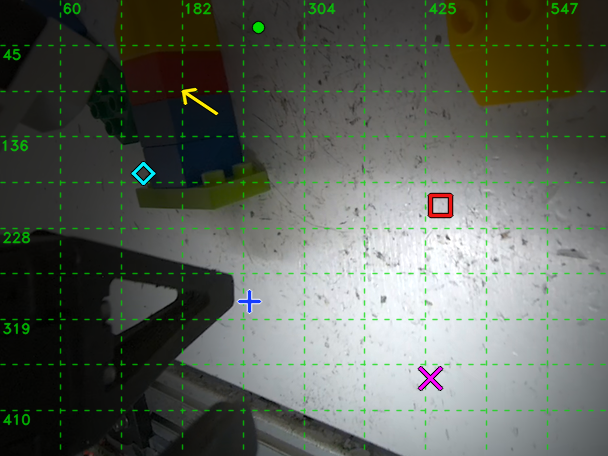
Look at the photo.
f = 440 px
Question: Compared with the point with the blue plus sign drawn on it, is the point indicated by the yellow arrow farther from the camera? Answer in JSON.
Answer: {"answer": false}

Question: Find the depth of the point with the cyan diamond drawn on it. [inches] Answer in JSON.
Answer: {"answer_in": 12.1}

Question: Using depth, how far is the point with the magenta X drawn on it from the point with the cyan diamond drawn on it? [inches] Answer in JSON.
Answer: {"answer_in": 8.2}

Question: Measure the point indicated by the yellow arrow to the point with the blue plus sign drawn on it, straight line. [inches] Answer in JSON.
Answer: {"answer_in": 4.4}

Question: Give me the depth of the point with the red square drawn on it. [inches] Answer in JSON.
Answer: {"answer_in": 6.6}

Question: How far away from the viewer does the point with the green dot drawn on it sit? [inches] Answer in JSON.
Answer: {"answer_in": 8.2}

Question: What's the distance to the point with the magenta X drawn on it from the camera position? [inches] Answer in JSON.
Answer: {"answer_in": 7.8}

